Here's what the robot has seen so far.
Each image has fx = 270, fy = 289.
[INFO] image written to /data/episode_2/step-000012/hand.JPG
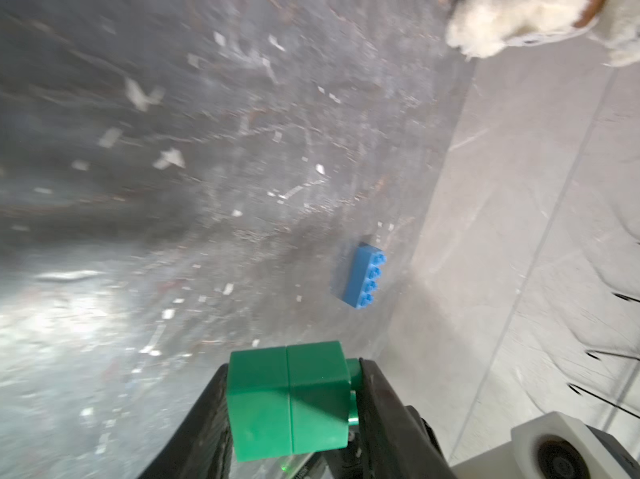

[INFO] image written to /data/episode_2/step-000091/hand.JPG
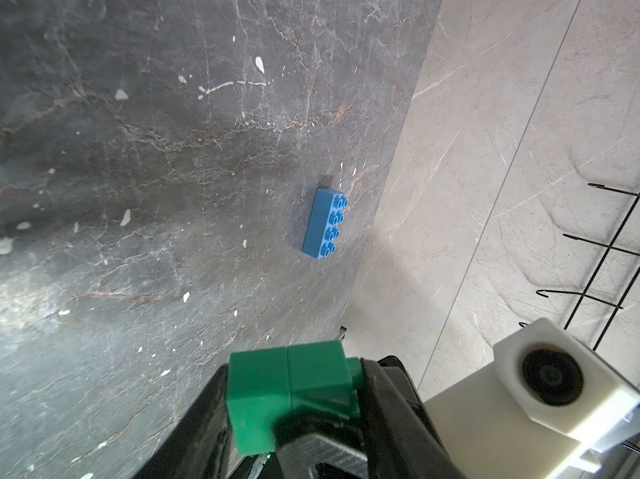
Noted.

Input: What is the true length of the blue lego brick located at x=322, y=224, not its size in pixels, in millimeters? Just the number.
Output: 65
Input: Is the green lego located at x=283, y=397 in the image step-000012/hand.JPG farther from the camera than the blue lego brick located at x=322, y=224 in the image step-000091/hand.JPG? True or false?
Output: false
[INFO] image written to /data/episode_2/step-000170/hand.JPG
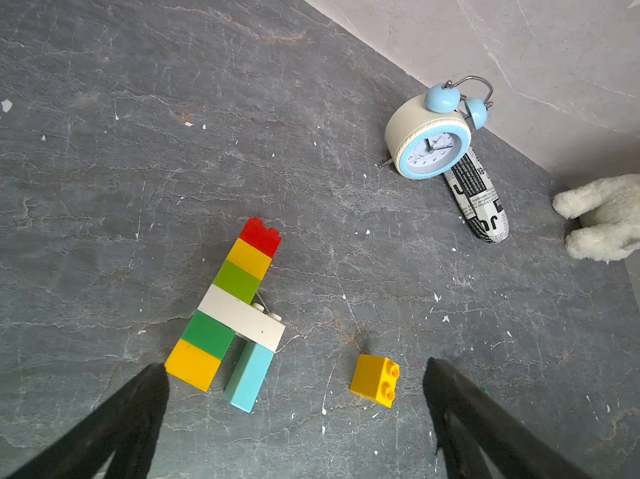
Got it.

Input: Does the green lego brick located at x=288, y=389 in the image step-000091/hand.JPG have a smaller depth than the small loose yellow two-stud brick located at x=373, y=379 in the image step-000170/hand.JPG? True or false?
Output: true
